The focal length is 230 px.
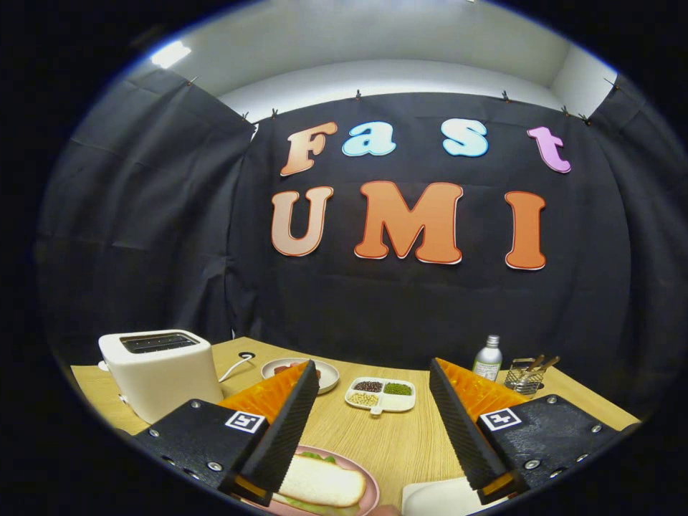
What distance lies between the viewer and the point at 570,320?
0.496 m

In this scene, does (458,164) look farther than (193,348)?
Yes

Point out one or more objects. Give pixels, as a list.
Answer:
- pink plate [372,489]

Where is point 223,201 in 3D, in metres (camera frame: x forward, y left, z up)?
(1.105, 0.645, 0.342)

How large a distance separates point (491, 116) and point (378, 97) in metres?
0.588

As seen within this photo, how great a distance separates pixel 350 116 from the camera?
0.975m

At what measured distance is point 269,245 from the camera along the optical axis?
3.314ft

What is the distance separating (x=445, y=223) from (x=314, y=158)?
670mm

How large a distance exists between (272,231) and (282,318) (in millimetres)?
432

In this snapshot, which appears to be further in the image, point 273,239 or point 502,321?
point 273,239

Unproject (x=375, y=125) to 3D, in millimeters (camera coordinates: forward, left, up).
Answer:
(903, -117, 691)

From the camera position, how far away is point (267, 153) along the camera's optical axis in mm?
1129

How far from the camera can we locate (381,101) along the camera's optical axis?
93.3cm

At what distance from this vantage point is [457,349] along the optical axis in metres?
0.632

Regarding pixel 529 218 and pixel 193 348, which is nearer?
pixel 193 348

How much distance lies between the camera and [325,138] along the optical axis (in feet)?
3.259

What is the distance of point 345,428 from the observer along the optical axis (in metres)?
0.310

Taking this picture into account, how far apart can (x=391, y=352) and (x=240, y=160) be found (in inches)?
53.89
